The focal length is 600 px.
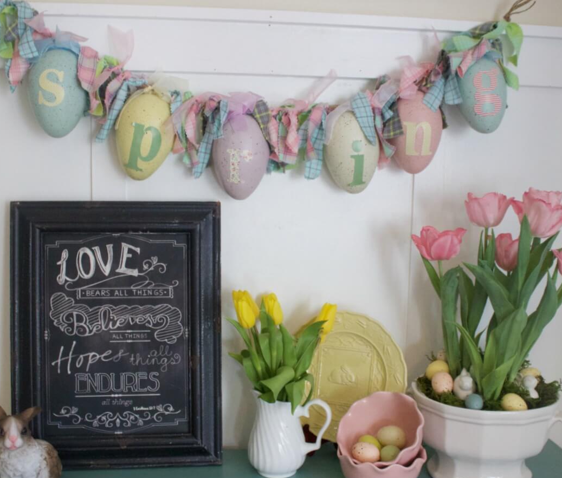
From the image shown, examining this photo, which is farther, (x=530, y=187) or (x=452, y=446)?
(x=530, y=187)

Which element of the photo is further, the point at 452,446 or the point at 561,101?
the point at 561,101

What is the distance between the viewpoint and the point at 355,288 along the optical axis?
45.2 inches

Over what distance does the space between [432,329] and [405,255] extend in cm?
16

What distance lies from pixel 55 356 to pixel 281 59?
0.67m

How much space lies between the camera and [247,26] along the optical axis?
1.07m

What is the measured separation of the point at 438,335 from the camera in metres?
1.17

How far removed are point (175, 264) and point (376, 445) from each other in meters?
0.46

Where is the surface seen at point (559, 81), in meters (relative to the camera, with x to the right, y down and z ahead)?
(0.53, -0.30, 1.16)

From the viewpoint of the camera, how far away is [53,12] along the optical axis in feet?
3.36

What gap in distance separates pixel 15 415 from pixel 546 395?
2.84 feet

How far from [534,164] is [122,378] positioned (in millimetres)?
881

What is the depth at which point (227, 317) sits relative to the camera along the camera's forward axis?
1.11 meters

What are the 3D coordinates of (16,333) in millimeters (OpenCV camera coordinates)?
(-466, 166, 1044)

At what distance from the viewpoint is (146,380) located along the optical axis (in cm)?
107

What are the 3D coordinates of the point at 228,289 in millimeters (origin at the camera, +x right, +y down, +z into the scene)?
(-99, 95, 1122)

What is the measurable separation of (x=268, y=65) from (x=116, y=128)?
0.96 feet

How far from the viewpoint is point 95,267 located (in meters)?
1.06

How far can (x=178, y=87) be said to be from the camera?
103cm

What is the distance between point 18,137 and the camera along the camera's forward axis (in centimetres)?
106
